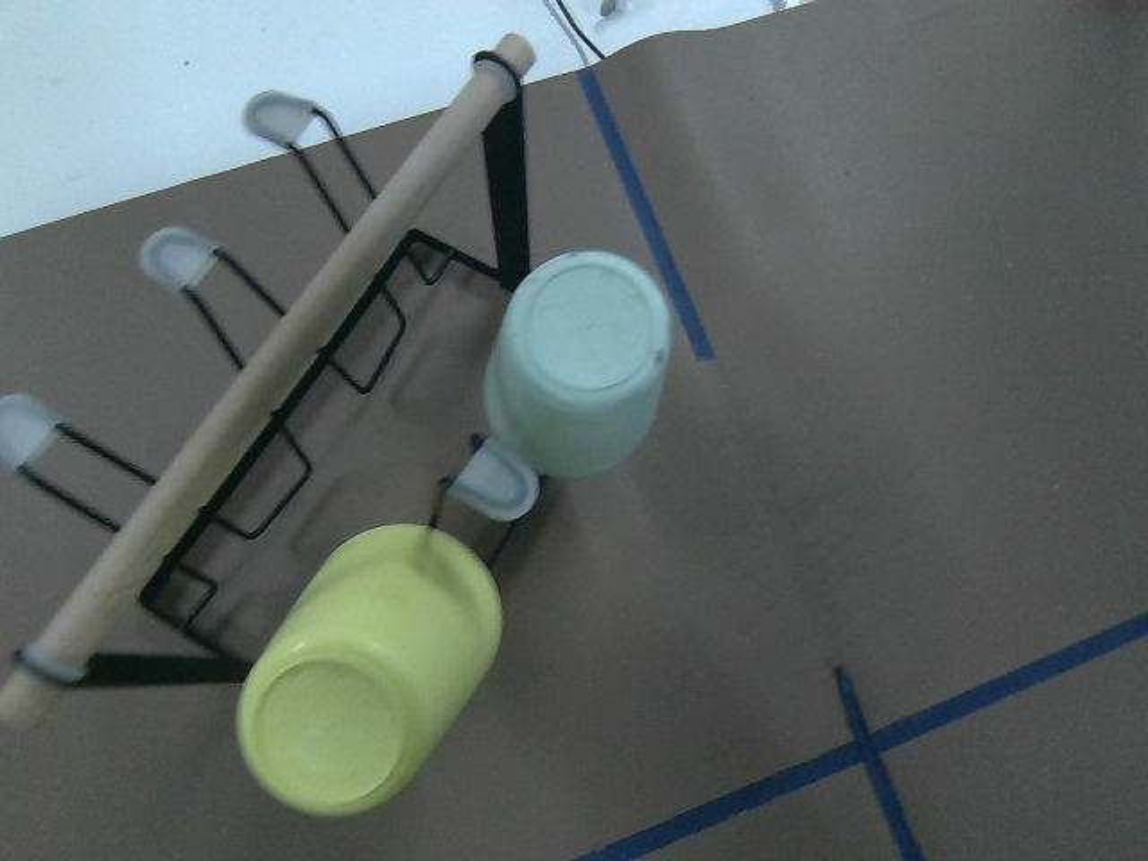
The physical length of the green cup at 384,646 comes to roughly 104 millimeters.
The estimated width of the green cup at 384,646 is 64 millimeters.
